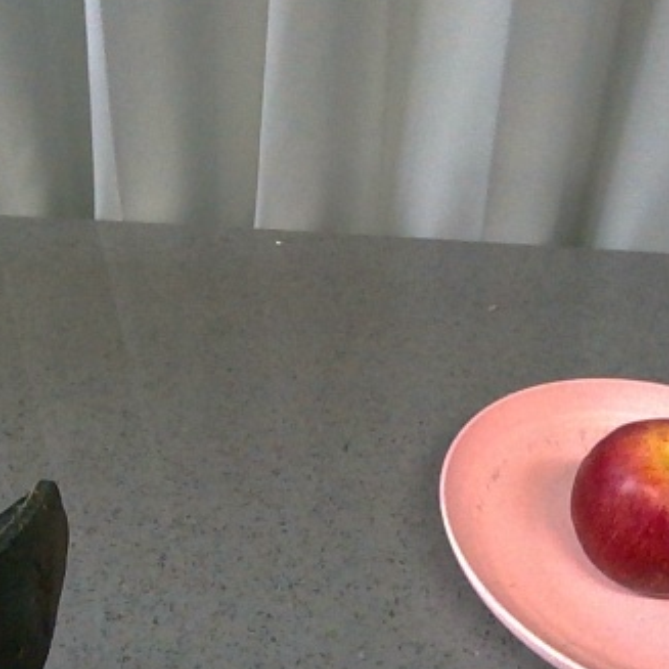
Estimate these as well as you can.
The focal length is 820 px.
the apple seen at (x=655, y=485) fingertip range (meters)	0.292
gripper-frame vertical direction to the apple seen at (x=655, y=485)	down
